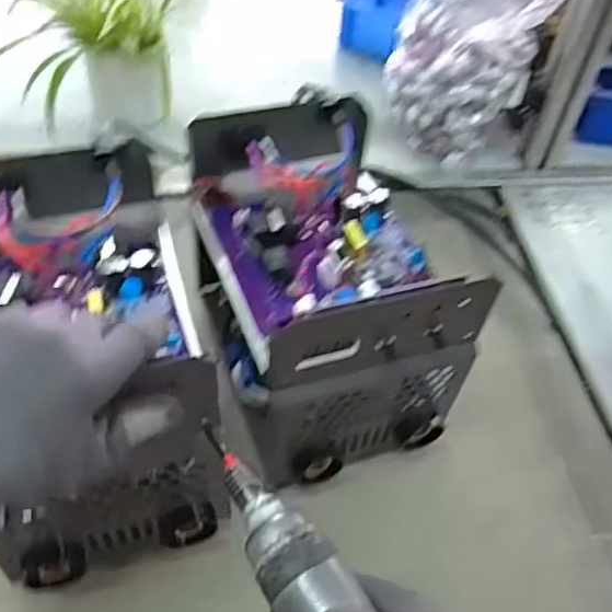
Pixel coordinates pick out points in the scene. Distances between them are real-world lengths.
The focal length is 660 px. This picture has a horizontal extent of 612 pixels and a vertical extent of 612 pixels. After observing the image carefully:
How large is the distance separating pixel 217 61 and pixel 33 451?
826mm

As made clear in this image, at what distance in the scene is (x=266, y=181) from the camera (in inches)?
19.01

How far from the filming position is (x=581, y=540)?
1.653 ft

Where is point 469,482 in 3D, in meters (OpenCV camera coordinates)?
(0.129, 0.140, 0.528)

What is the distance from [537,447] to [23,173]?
44.9 centimetres

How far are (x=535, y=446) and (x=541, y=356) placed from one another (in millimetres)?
98

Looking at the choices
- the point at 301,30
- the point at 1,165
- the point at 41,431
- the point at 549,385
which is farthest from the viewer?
the point at 301,30

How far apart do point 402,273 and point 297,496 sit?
0.18 meters

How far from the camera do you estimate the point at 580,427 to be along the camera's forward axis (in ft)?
1.89

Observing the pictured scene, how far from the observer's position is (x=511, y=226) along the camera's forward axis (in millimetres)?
750

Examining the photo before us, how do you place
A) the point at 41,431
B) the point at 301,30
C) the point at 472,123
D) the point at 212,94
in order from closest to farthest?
the point at 41,431 → the point at 472,123 → the point at 212,94 → the point at 301,30

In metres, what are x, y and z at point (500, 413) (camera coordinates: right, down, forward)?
(0.166, 0.091, 0.564)

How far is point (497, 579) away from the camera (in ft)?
1.60

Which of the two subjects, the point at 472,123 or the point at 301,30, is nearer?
the point at 472,123

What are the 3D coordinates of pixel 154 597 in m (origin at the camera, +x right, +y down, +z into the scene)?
(-0.103, 0.199, 0.459)

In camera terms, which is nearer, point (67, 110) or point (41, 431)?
point (41, 431)

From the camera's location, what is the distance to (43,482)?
1.005ft

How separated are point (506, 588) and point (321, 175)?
0.33 metres

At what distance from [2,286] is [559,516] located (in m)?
0.43

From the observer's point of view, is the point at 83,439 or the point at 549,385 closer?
the point at 83,439

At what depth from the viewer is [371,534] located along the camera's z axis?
1.682ft

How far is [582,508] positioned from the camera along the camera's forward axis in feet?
1.72

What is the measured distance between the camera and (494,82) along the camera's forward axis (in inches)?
28.49
